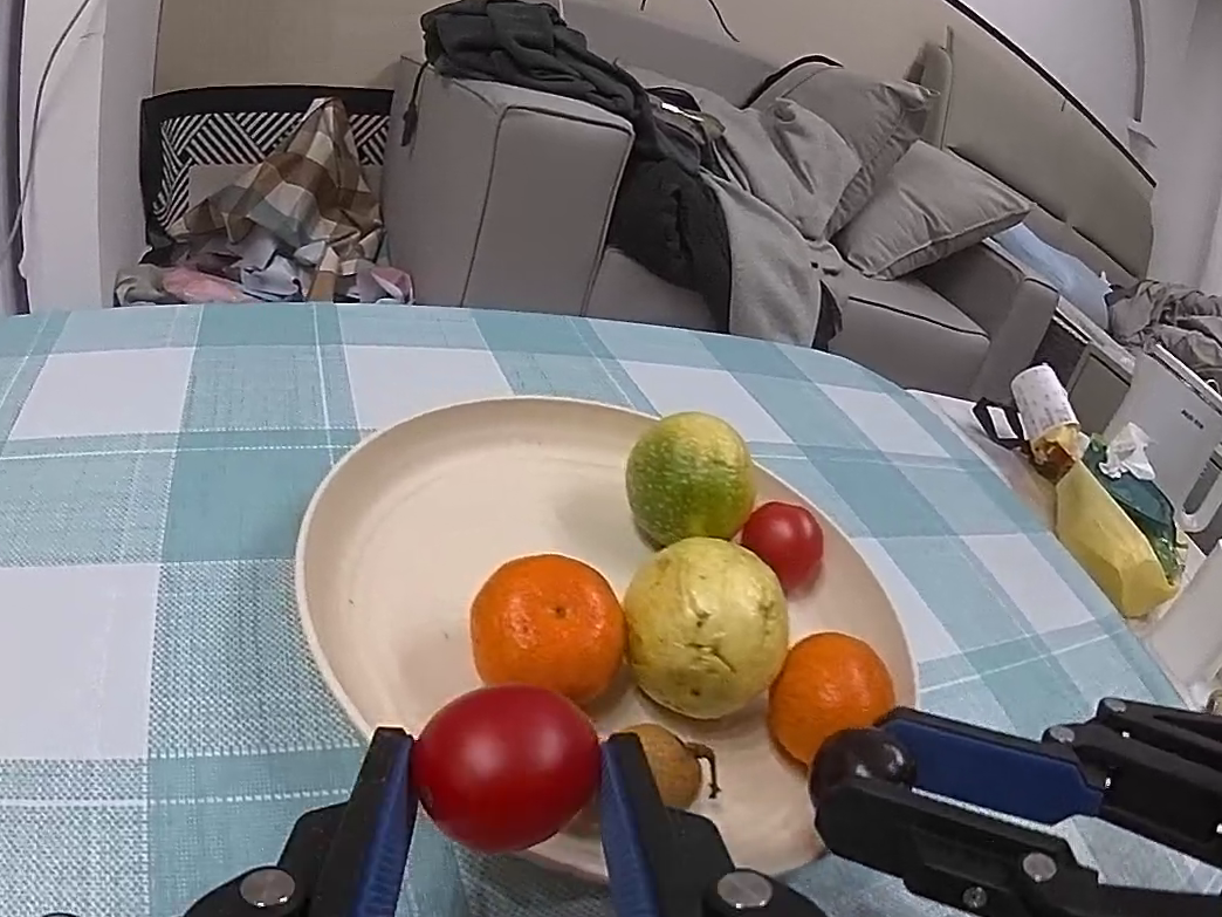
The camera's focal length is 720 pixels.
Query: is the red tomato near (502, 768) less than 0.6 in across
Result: No.
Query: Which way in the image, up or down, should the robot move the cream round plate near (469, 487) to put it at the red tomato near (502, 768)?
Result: Down.
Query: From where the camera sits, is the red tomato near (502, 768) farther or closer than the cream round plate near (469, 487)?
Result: Closer.
